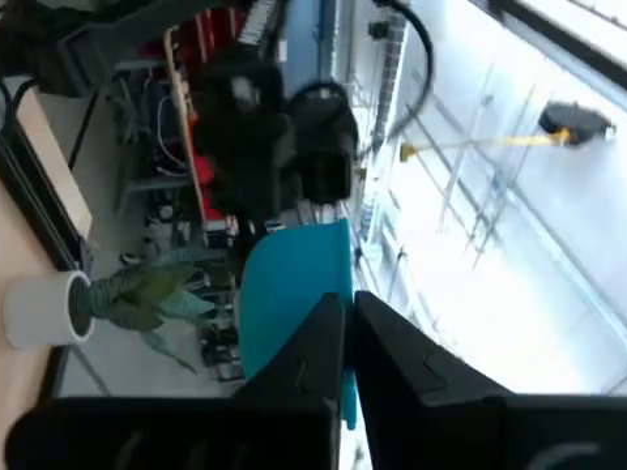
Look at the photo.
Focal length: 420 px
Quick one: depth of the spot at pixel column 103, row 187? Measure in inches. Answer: Its depth is about 129.2 inches.
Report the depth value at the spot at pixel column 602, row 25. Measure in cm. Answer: 137.5 centimetres, roughly.
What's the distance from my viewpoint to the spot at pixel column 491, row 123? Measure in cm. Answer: Looks like 338.4 centimetres.
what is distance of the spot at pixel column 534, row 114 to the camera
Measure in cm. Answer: Approximately 292.0 centimetres.
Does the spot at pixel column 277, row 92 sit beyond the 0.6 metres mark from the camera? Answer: No
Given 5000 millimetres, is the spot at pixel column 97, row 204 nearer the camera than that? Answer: Yes
